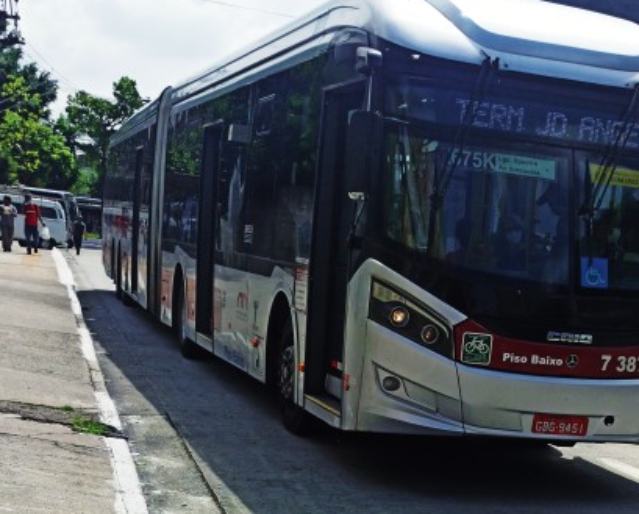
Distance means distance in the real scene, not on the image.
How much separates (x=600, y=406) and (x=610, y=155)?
1.73 metres

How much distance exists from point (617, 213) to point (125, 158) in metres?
15.2

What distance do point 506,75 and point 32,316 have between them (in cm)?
1088

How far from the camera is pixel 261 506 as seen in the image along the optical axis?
293 inches

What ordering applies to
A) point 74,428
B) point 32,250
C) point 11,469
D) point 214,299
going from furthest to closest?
point 32,250
point 214,299
point 74,428
point 11,469

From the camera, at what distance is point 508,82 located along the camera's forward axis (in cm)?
790

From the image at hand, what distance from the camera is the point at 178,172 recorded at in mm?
15384

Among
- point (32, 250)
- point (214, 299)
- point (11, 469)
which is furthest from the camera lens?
point (32, 250)

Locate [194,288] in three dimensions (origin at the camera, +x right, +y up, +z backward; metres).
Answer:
(-1.45, -0.36, -13.72)

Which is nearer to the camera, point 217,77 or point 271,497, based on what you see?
point 271,497

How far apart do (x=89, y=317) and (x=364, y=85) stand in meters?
12.6

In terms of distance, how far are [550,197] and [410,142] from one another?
1.03 meters

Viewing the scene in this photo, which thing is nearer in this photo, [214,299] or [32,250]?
[214,299]

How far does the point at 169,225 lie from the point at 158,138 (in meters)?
2.15

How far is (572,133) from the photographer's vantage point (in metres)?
7.95

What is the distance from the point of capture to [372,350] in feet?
25.7

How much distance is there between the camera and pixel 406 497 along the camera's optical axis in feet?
26.2

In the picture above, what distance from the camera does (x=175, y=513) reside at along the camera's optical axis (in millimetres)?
7244

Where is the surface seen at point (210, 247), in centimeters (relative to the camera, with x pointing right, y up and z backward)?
(-120, 10, -1294)

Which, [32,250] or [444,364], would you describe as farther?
[32,250]

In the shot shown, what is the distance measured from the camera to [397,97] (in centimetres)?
780

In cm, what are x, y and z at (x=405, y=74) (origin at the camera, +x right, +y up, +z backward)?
(58, 122, -782)

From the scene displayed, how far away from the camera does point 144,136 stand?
1927 centimetres
